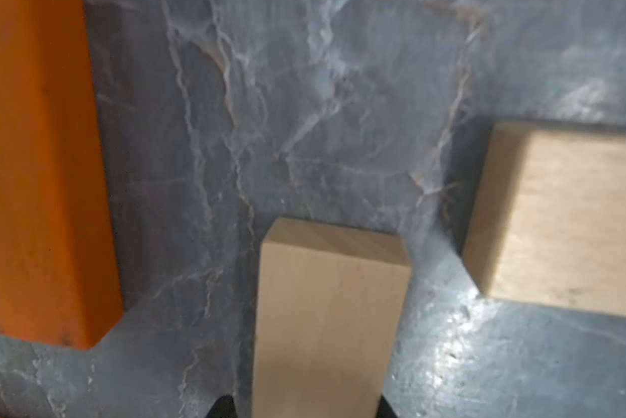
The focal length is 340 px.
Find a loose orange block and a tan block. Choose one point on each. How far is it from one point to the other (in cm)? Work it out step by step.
Loose orange block: at (1, 146), depth ≈ 7.4 cm
Tan block: at (330, 328), depth ≈ 7.2 cm
Gap in the image plane ≈ 8.1 cm
Depth gap = 7.4 − 7.2 = 0.2 cm
Straight-line distance = √(gap in the image plane² + depth gap²) = √(8.1² + 0.2²) = 8.1 cm
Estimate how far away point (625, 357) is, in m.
0.089
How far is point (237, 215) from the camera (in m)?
0.089
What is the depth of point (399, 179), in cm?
8.0
